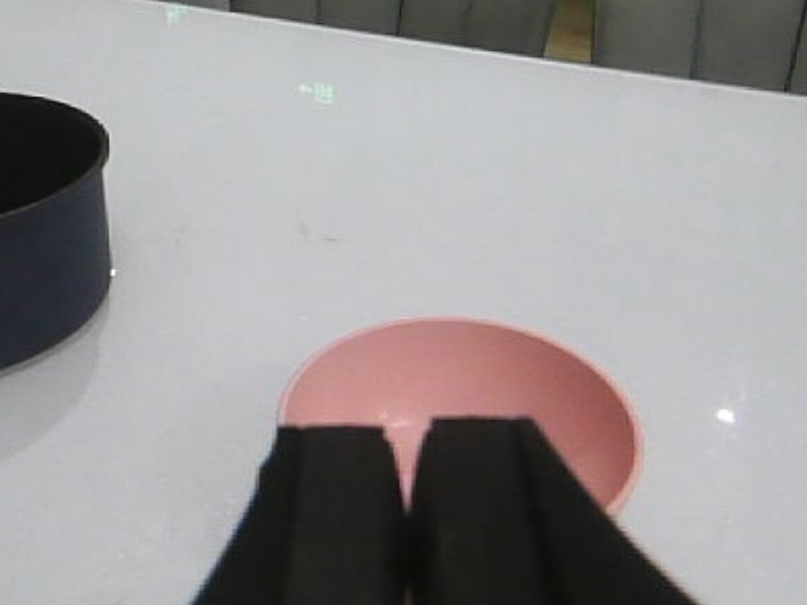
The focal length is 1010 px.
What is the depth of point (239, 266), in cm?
57.8
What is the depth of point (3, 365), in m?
0.479
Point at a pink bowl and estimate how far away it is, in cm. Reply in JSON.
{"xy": [404, 373], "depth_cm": 43.0}
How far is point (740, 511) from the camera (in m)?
0.420
